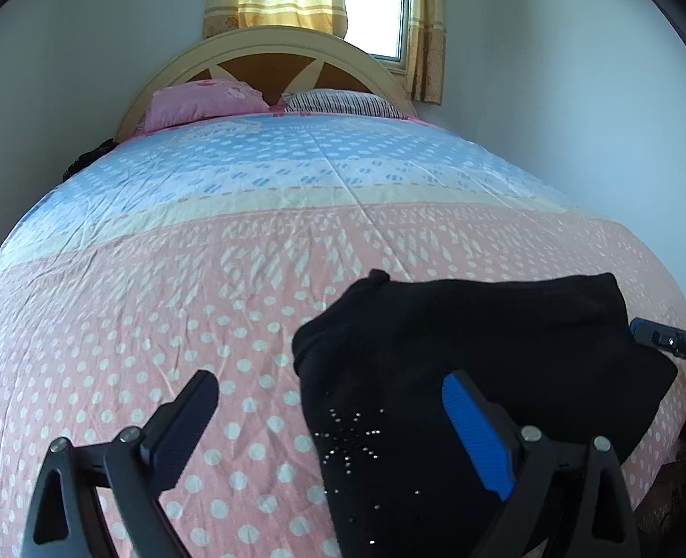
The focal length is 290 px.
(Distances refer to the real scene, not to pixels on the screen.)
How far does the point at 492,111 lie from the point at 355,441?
2.396 m

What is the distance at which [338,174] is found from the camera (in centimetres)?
47.8

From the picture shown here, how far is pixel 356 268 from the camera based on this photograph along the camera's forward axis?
26.6 cm

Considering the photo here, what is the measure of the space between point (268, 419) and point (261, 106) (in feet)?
4.540

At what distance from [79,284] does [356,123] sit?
1.089m

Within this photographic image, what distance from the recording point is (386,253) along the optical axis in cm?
28.6

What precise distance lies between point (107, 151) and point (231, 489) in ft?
5.972

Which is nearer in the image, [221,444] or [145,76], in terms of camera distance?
[221,444]

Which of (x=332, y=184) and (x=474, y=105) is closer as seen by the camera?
(x=332, y=184)

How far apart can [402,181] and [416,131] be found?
0.746m

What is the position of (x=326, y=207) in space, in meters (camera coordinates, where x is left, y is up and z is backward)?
(0.021, 0.091, -0.362)

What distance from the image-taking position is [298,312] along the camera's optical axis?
217 millimetres

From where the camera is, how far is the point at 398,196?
41.3cm

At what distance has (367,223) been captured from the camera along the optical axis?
0.338 meters

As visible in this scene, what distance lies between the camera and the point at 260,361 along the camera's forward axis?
0.177 metres

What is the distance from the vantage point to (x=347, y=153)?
59.7cm

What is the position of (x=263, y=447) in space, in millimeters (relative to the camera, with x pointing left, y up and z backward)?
(41, -89, -130)

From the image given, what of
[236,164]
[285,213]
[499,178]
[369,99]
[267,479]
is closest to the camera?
[267,479]

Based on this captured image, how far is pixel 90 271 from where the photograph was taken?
23.3cm

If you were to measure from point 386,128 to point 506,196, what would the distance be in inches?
25.38

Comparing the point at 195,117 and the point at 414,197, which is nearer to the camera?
the point at 414,197

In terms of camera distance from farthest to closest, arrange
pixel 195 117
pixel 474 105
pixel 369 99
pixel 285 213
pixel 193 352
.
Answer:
pixel 474 105 → pixel 369 99 → pixel 195 117 → pixel 285 213 → pixel 193 352

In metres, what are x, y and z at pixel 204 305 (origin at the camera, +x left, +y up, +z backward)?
(0.111, -0.021, -0.213)
